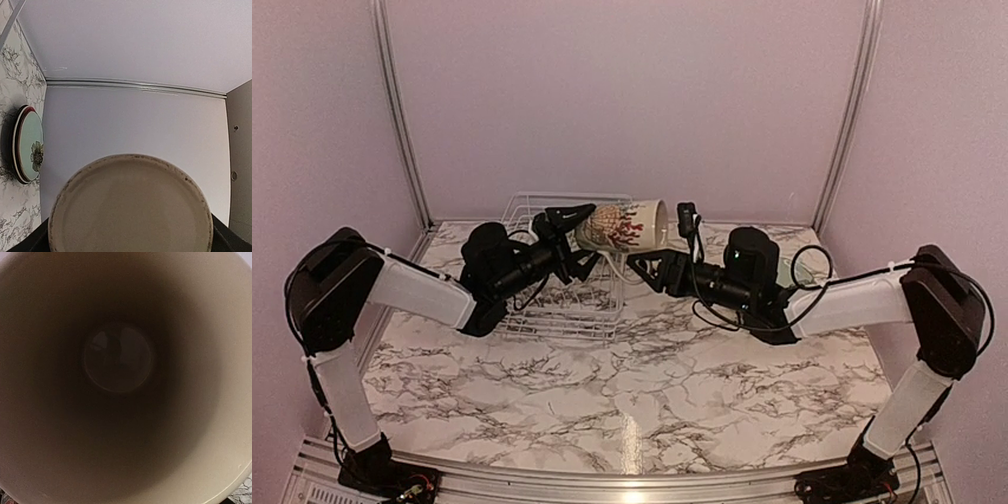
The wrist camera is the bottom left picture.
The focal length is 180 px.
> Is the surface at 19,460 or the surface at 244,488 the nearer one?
surface at 19,460
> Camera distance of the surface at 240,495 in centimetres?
18.6
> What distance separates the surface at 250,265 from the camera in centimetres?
29.6
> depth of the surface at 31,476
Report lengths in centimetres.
5.5
